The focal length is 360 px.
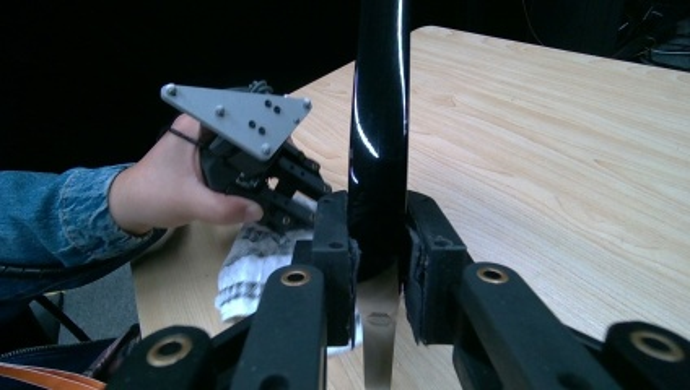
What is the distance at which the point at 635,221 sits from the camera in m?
0.27

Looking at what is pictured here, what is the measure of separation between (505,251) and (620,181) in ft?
0.41

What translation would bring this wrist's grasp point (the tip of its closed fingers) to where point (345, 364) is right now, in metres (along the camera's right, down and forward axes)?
(-0.008, 0.111, 0.131)

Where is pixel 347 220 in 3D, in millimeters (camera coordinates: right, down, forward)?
(1, 6, 88)

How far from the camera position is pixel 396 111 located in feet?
0.27

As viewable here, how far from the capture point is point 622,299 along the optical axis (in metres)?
0.23

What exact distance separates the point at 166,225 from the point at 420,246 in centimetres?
25.0

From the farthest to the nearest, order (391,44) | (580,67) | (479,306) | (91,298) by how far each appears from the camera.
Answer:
(91,298) → (580,67) → (391,44) → (479,306)

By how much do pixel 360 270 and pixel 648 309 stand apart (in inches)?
9.25

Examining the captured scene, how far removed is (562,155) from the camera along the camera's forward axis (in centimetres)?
33.7

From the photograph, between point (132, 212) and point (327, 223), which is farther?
point (132, 212)

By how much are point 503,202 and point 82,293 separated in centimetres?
149.9

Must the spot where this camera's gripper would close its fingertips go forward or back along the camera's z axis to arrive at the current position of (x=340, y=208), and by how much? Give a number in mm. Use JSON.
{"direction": "back", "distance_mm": 18}

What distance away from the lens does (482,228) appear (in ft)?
0.98

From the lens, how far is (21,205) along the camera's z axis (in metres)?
0.27

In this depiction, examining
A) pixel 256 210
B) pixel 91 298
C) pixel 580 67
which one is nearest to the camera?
pixel 256 210

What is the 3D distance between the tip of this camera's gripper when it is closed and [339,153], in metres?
0.32

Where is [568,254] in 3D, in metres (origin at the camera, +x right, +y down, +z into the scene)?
(0.167, 0.044, 0.261)

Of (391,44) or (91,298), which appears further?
(91,298)

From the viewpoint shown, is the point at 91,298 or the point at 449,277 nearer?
the point at 449,277

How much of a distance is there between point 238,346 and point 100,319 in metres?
1.42

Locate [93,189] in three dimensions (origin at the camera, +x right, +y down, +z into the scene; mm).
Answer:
(-194, -4, 272)

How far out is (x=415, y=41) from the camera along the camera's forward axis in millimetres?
620

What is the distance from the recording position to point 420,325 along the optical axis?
82 millimetres

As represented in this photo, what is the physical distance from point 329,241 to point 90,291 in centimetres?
154.0

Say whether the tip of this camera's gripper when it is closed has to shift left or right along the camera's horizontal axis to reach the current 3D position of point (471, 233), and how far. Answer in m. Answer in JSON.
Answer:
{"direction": "right", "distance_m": 0.097}

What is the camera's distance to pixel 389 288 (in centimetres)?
9.2
